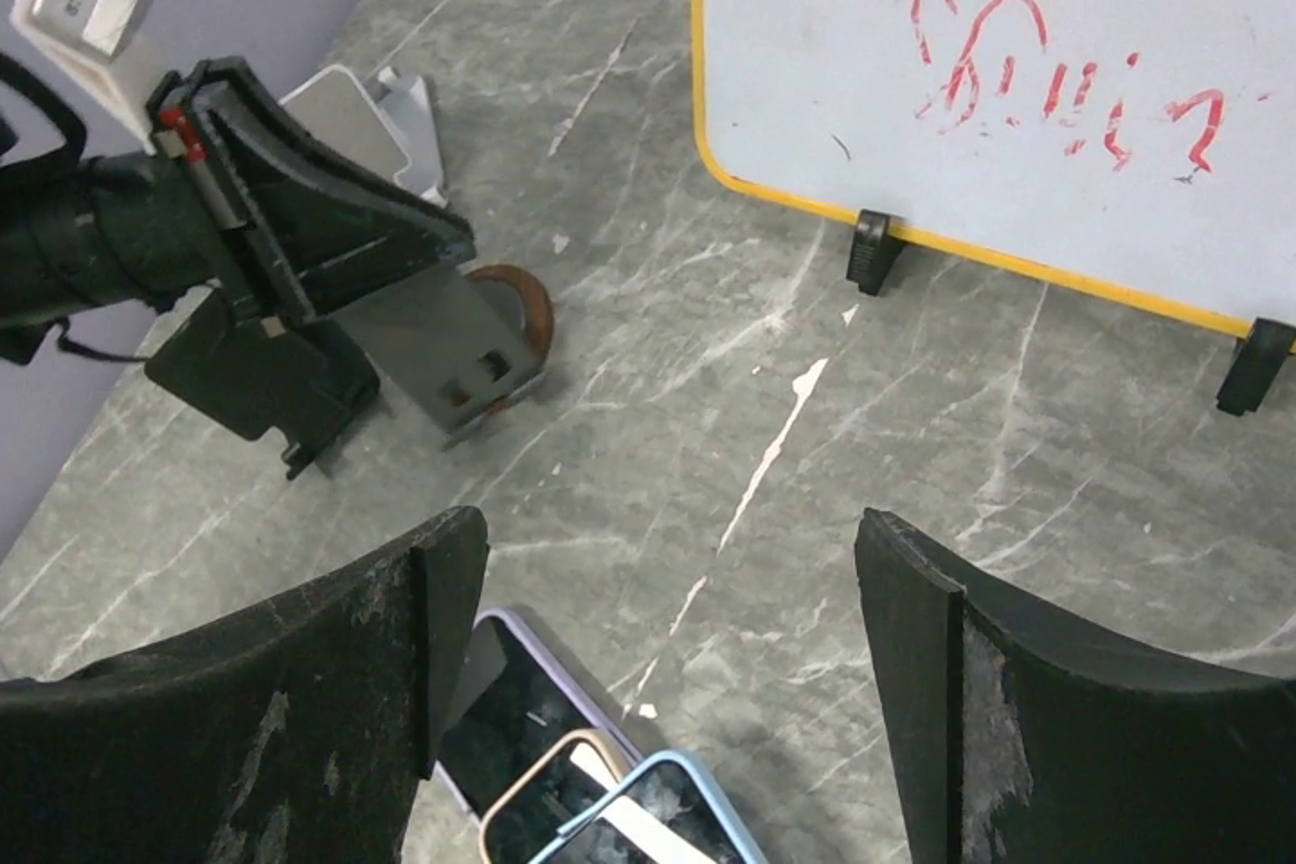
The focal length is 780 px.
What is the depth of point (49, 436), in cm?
58.8
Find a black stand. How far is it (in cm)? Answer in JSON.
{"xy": [1266, 346], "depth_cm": 25.8}
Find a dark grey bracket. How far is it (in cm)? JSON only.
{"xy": [434, 333], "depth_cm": 39.3}
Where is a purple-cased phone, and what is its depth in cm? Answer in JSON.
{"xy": [587, 710], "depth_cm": 34.1}
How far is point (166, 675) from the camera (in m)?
0.069
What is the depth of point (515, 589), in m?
0.389
